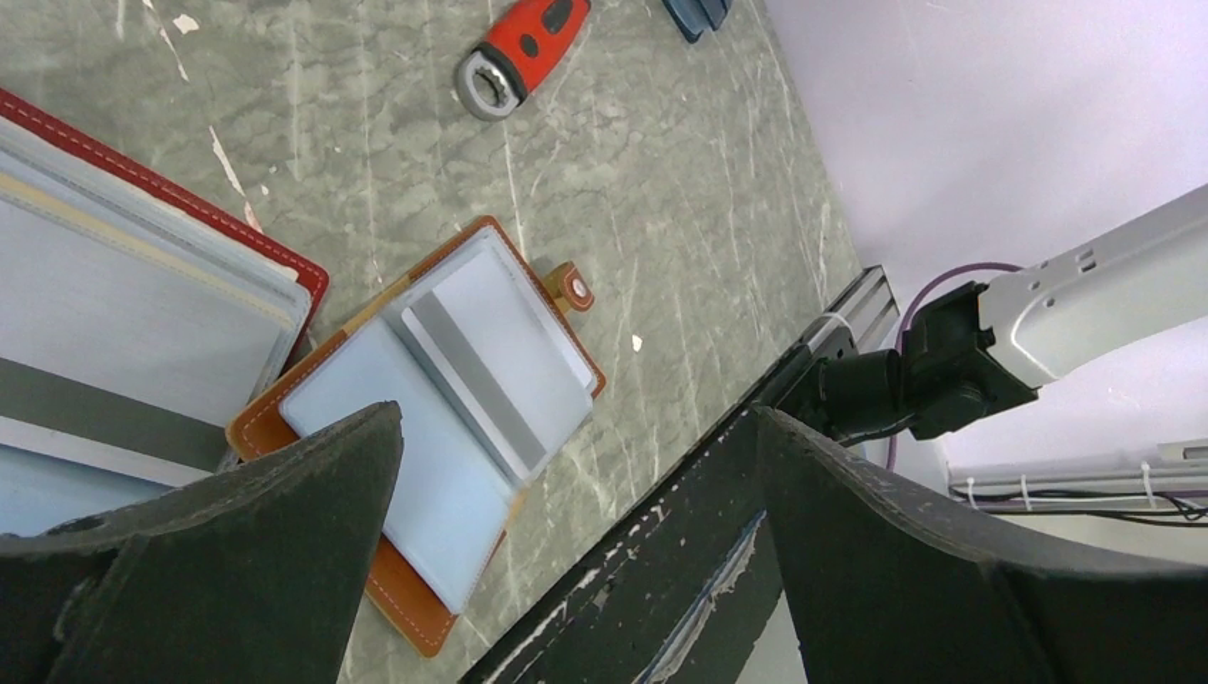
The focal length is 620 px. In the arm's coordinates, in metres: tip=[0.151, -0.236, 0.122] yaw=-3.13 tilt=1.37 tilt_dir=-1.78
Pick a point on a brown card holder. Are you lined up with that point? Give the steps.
Brown card holder: pixel (262, 433)
Where the gripper would land if it went straight down: (355, 472)
Gap right in the image: about -0.041 m
Gap up in the image: about 0.002 m
Image right, in the arm's axes = (cos(yaw), sin(yaw)) = (cos(-3.13), sin(-3.13)) = (-1.000, -0.012)
Image up, in the arm's axes = (-sin(yaw), cos(yaw)) = (0.012, -1.000)
Move = gap right * image right + gap up * image up = -0.041 * (-1.000, -0.012) + 0.002 * (0.012, -1.000) = (0.041, -0.002) m
New position = tip + move = (0.151, -0.236) + (0.041, -0.002) = (0.192, -0.238) m
Distance to move = sqrt(0.041^2 + (-0.002)^2) = 0.041 m
Lined up (within 0.02 m)? 0.041 >= 0.02, so no
